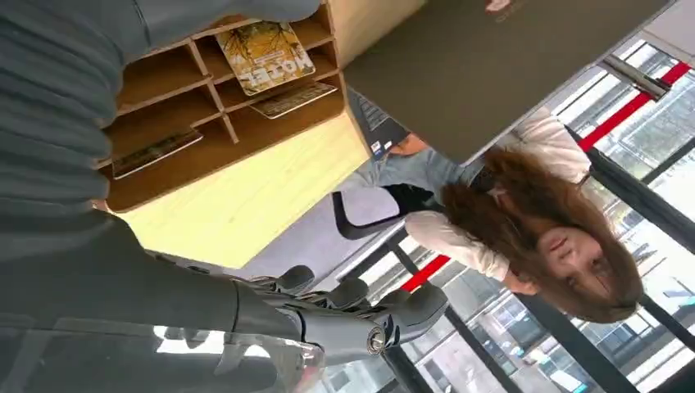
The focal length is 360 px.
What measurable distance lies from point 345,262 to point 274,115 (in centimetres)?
354.1

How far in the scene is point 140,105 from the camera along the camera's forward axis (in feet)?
0.735

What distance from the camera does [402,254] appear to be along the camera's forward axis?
147.22 inches

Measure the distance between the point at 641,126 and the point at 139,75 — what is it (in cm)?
421.9

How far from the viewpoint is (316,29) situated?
0.276 meters

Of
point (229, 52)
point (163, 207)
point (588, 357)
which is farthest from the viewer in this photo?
point (588, 357)

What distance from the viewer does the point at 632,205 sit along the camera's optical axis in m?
3.008

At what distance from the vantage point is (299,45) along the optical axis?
26.2 cm

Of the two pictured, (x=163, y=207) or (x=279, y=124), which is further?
(x=163, y=207)

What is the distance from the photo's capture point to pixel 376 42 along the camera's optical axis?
0.462 metres

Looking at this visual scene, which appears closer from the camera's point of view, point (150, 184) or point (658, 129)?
point (150, 184)

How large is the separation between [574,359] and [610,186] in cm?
153.3

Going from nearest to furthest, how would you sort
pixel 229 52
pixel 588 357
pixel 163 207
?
1. pixel 229 52
2. pixel 163 207
3. pixel 588 357

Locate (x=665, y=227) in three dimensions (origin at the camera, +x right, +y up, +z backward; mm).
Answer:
(2585, -229, -2862)

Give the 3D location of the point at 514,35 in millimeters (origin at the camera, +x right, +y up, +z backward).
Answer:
(159, 157, -336)

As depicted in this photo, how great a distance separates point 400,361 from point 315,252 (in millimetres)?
1365

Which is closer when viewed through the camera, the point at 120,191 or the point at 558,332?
the point at 120,191

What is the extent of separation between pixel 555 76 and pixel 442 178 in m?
0.682

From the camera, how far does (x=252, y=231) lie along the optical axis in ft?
2.061

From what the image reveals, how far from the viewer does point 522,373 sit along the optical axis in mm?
3088

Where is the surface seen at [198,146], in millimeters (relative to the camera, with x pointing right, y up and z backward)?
(-115, 41, -273)

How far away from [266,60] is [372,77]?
0.190 meters

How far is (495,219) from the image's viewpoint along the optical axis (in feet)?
2.880
